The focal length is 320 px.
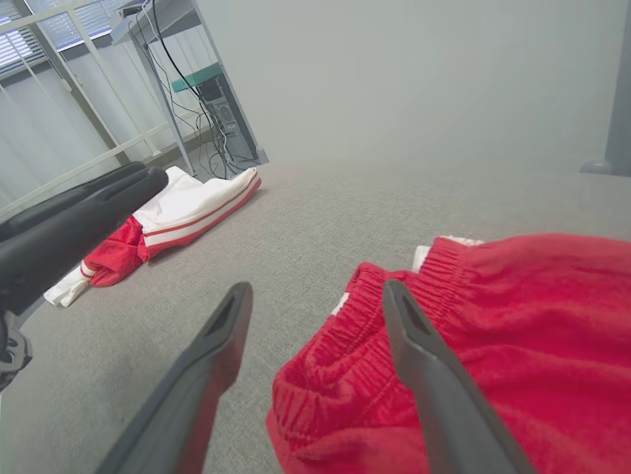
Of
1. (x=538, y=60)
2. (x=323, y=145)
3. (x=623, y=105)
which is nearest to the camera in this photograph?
(x=623, y=105)

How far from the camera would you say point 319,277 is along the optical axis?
0.239 meters

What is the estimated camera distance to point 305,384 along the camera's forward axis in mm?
121

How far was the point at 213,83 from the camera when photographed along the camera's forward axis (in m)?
1.772

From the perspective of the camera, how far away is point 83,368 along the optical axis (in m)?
0.258

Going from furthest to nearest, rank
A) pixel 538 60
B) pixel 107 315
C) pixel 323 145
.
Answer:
pixel 323 145, pixel 538 60, pixel 107 315

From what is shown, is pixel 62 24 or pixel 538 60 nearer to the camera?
pixel 538 60

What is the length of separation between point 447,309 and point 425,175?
0.248 m

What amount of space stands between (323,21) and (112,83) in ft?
8.176

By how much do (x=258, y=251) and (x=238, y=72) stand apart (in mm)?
882

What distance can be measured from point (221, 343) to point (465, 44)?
2.010 ft

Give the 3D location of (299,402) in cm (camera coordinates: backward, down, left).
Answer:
(-10.8, 5.8, 0.6)

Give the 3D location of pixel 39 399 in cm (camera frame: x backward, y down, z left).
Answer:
(-25.0, 13.5, 23.0)

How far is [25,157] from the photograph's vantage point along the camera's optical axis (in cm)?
229.0

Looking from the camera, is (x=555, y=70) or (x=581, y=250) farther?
(x=555, y=70)

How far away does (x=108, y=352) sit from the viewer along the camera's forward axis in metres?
0.259

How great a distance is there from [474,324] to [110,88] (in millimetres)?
3107

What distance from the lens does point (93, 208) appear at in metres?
0.166

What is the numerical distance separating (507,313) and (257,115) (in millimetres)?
1069

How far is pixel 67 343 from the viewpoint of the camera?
300 mm

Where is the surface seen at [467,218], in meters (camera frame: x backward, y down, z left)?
(-0.248, -0.014, -0.114)

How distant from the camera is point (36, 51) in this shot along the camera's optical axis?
2.196 metres

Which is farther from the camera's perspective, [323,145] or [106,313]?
[323,145]
